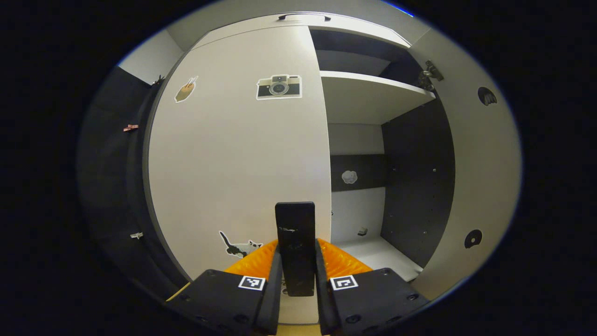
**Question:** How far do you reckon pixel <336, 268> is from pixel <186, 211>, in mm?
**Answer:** ~184 millimetres.

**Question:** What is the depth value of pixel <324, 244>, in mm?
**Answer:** ~124 millimetres.

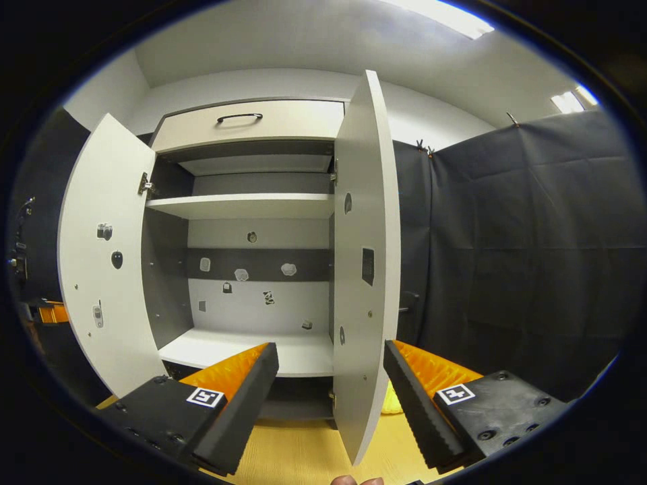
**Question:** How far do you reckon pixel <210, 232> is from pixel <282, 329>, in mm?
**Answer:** ~414 millimetres.

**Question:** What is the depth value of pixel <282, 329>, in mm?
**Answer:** ~595 millimetres.

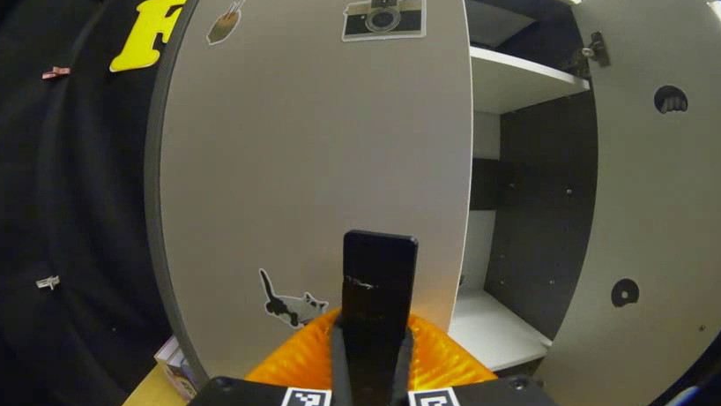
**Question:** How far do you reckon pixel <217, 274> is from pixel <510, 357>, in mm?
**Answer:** ~237 millimetres.

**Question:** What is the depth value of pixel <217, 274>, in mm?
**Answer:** ~142 millimetres.

